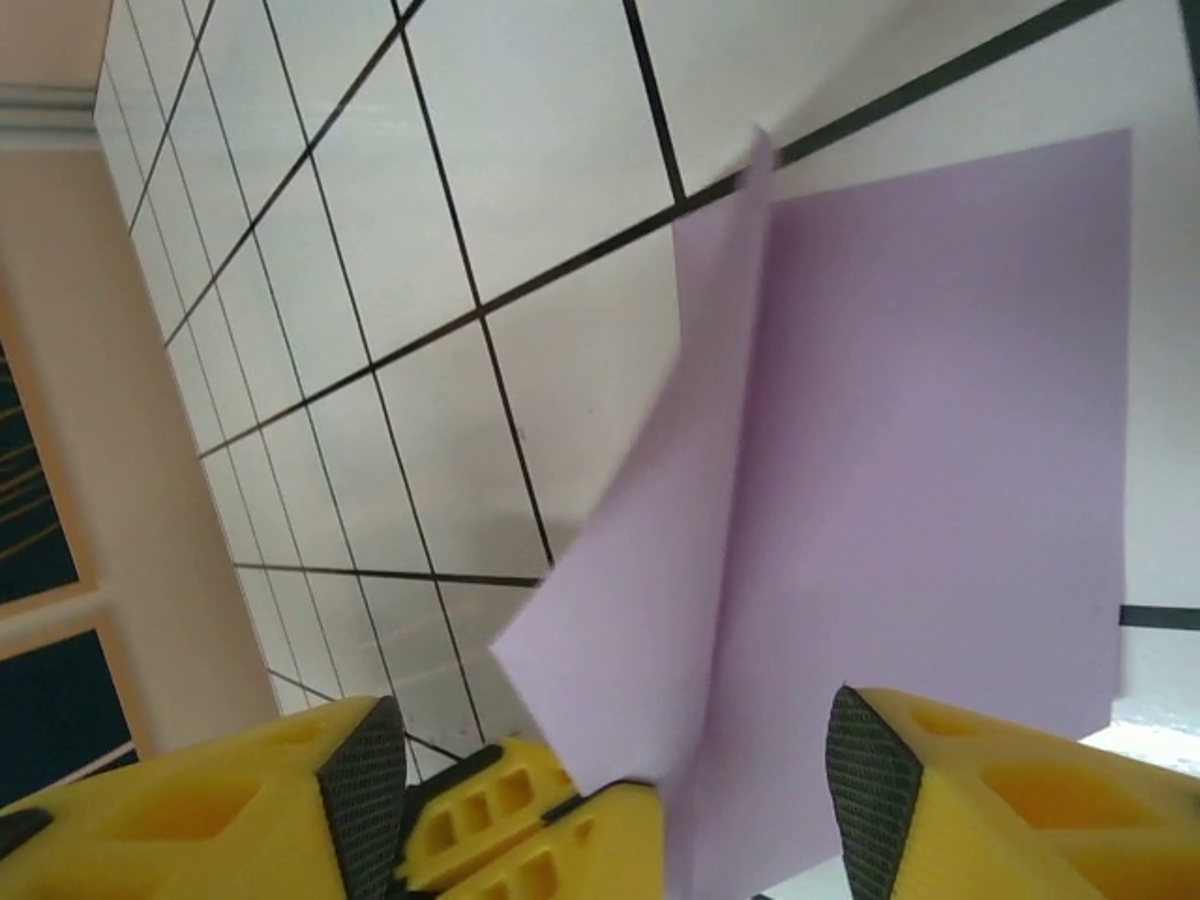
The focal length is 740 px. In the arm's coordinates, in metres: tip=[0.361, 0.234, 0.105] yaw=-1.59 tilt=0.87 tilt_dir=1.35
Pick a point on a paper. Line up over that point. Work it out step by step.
Paper: at (902, 516)
Going straight down, the gripper lands at: (955, 529)
Gap right in the image ≈ -0.011 m
Gap up in the image ≈ -0.001 m
Image right, in the arm's axes = (cos(yaw), sin(yaw)) = (cos(-1.59), sin(-1.59)) = (-0.019, -1.000)
Image up, in the arm's axes = (-sin(yaw), cos(yaw)) = (1.000, -0.019)
Move = gap right · image right + gap up · image up = -0.011 · (-0.019, -1.000) + (-0.001) · (1.000, -0.019) = (-0.001, 0.011) m
Target = tip + move = (0.361, 0.234) + (-0.001, 0.011) = (0.360, 0.245) m
Length of the move = √((-0.001)² + 0.011²) = 0.011 m
Lined up before moving (within 0.02 m)? 0.011 < 0.02, so yes
